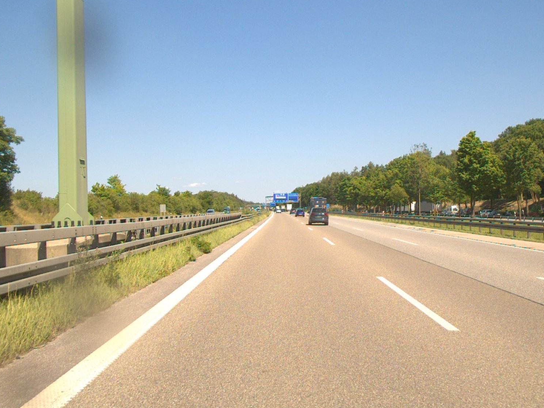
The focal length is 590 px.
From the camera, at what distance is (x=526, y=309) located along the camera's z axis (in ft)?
28.4

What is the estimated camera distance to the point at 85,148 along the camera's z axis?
532 inches

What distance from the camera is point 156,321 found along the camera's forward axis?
776 cm

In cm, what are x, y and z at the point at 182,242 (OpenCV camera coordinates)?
(-271, 110, 1807)

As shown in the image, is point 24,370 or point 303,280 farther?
point 303,280

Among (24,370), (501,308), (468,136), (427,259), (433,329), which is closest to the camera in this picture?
(24,370)

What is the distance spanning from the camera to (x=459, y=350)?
20.6 feet

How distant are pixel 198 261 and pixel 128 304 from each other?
7.21 metres

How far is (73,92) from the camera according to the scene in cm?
1308

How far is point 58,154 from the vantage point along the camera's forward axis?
12888mm

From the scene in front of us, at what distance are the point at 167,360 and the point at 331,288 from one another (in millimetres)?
5638

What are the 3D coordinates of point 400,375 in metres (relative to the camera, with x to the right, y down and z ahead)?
(1.16, 1.48, 5.26)

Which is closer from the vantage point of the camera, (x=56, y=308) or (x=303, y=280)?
(x=56, y=308)

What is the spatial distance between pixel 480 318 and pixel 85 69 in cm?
1011

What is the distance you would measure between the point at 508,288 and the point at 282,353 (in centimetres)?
658

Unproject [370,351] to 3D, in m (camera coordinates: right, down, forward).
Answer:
(1.03, 1.48, 6.14)

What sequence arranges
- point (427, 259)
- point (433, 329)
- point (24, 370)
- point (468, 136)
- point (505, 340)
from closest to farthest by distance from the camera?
point (24, 370) → point (505, 340) → point (433, 329) → point (427, 259) → point (468, 136)

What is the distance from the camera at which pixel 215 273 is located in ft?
44.2

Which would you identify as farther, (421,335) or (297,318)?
(297,318)

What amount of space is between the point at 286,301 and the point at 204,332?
246cm

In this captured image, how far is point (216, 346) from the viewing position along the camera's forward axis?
6385mm

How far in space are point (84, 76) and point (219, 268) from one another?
5.29 meters

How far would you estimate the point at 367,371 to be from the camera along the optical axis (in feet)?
17.5
